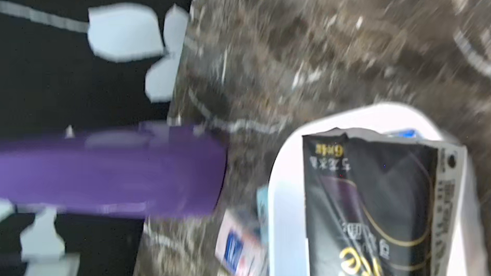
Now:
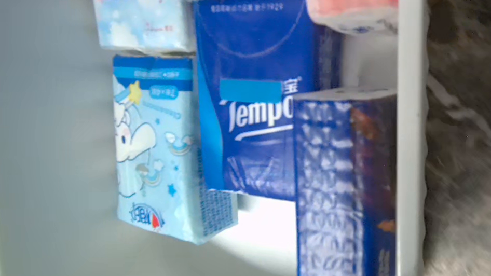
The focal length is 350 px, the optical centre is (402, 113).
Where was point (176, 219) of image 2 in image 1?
out of view
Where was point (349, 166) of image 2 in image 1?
out of view
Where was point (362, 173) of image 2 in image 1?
out of view
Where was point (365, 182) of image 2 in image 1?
out of view
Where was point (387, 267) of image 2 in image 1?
out of view
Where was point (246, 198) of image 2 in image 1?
out of view
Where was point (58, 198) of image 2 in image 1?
out of view
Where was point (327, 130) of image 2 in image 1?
out of view
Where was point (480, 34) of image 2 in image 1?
out of view
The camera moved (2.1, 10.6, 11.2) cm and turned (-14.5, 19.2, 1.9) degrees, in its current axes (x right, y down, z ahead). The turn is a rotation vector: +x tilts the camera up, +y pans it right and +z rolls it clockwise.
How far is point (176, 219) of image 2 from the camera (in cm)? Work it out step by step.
Same point in image 1: out of view, so can't triangulate
Depth by eye ≈ 14.5 cm
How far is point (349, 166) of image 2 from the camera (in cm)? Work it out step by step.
Same point in image 1: out of view, so can't triangulate
Depth by eye ≈ 9.7 cm
